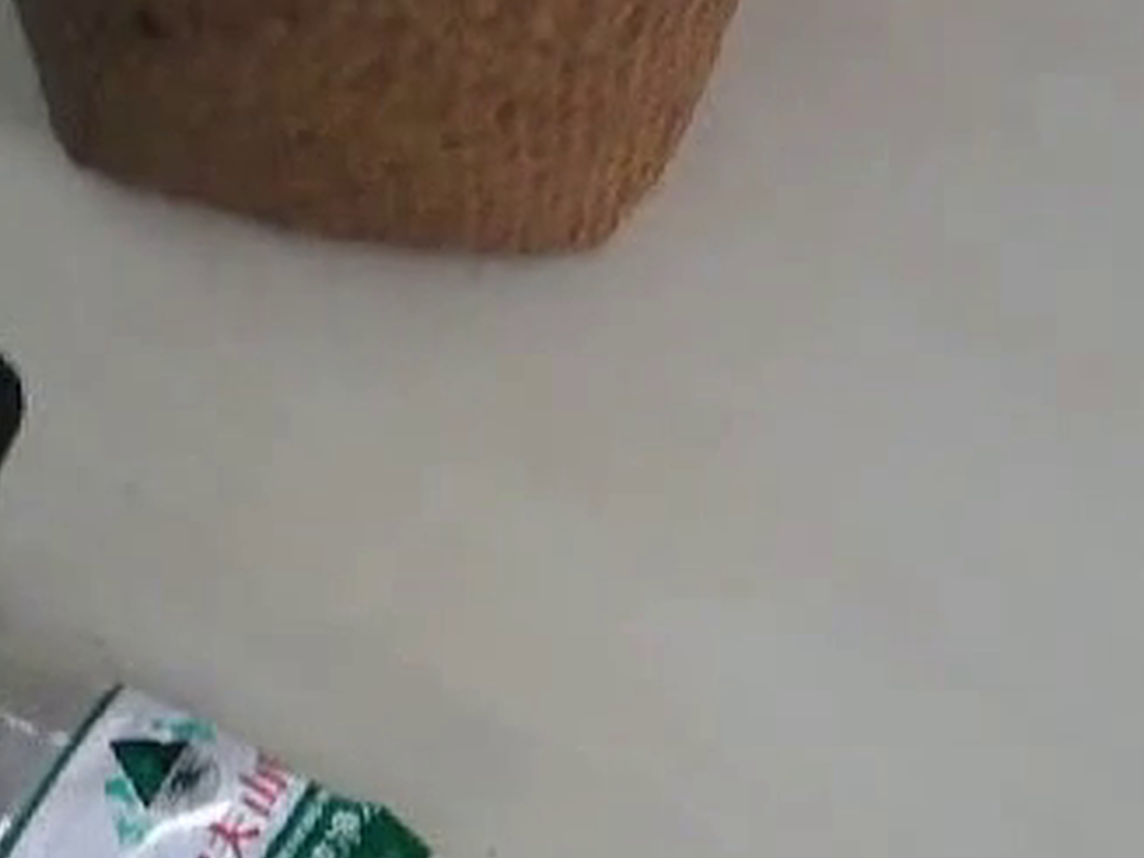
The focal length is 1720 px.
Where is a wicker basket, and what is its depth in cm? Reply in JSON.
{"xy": [386, 43], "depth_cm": 37.9}
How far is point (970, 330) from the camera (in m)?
0.508
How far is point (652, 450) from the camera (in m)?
0.490
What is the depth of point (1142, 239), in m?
0.520
